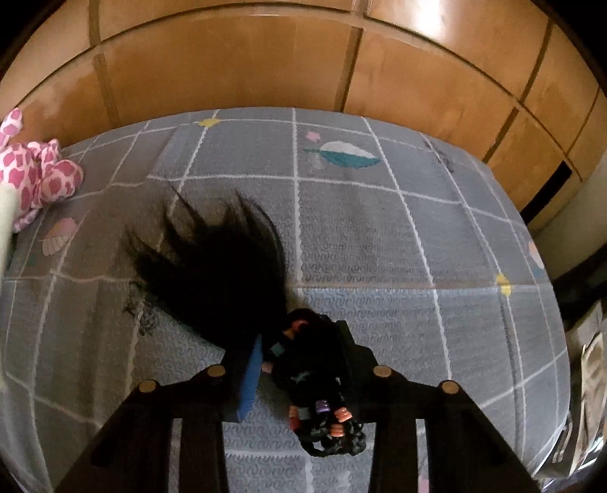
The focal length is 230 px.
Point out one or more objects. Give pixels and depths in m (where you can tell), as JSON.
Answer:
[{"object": "plush toy", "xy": [34, 171]}, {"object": "grey mat", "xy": [379, 235], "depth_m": 0.180}, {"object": "black hairpiece", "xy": [220, 266], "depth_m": 0.141}]

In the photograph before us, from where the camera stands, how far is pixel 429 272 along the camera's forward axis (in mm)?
168

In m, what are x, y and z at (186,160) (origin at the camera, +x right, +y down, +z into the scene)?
(-0.113, -0.105, 0.199)

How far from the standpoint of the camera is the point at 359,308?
5.82 inches

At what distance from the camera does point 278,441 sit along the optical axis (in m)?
0.101

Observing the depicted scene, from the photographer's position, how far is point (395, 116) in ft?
1.038

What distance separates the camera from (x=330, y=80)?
26.4cm

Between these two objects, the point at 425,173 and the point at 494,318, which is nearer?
the point at 494,318

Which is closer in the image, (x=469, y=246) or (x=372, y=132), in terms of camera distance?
(x=469, y=246)

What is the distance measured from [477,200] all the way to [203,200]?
0.325 metres

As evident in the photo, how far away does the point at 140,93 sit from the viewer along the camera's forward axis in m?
0.224

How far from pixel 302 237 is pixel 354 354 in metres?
0.103

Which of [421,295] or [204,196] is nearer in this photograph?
[421,295]

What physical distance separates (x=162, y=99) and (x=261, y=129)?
0.193m

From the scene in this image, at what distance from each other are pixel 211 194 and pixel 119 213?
0.298ft

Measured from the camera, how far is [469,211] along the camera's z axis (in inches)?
8.62

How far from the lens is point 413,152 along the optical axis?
260 mm

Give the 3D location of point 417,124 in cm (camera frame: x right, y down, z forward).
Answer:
(21.6, -25.2, 32.6)
